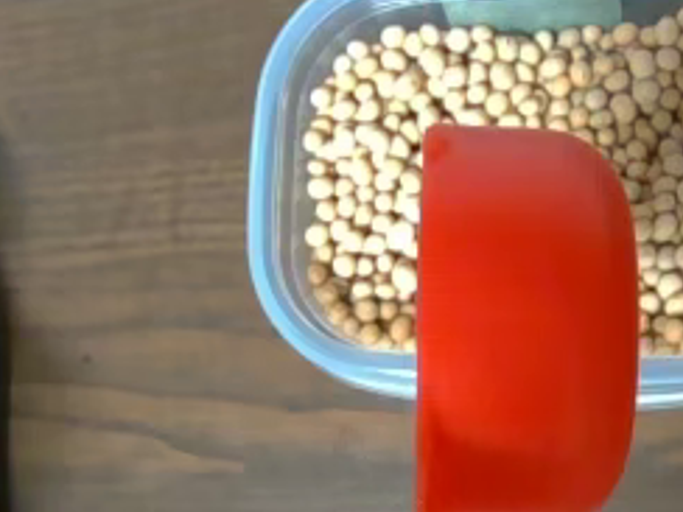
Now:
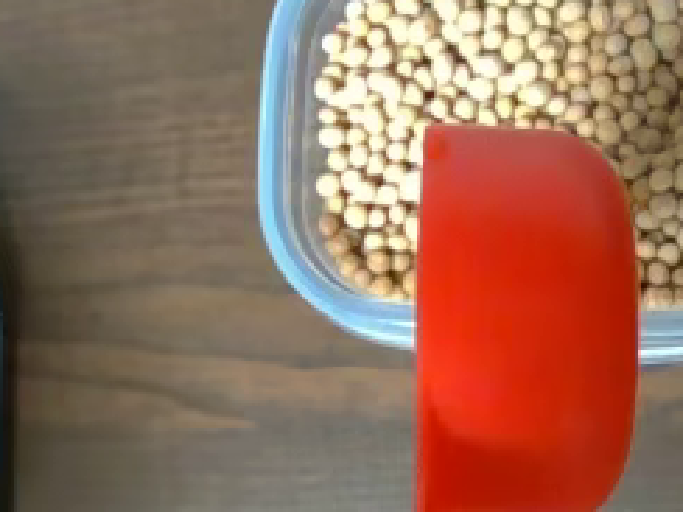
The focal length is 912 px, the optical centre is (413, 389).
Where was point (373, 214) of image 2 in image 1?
[361, 263]
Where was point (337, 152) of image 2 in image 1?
[325, 203]
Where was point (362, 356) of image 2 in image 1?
[351, 400]
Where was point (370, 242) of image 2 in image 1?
[358, 290]
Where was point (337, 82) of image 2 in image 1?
[325, 135]
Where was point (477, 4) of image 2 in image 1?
[461, 60]
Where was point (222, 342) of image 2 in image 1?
[213, 385]
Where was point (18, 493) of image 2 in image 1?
out of view
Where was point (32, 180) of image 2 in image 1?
[25, 225]
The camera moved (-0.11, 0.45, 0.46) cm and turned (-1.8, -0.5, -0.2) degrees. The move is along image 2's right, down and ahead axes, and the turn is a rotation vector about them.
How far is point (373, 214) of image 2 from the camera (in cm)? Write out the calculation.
In image 1: (361, 263)
Lens distortion: small
Without the rotation = (361, 263) rotated by (1.8, 0.5, 0.2) degrees = (369, 234)
Disparity in y = 234 - 214 = 20 px
Pixels from centre = 234 - 389 = -155 px
Depth = (focal length × move down - pixels from centre × move ahead) / disparity = (912 × 0.45 - (-155) × 0.46) / 20 = (410.4 - (-71.3)) / 20 = 481.7 / 20 = 24.1 cm
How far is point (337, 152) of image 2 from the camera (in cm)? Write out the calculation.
In image 1: (325, 203)
Lens distortion: small
Without the rotation = (325, 203) rotated by (1.8, 0.5, 0.2) degrees = (333, 173)
Disparity in y = 173 - 152 = 21 px
Pixels from centre = 173 - 389 = -216 px
Depth = (focal length × move down - pixels from centre × move ahead) / disparity = (912 × 0.45 - (-216) × 0.46) / 21 = (410.4 - (-99.36)) / 21 = 509.76 / 21 = 24.3 cm
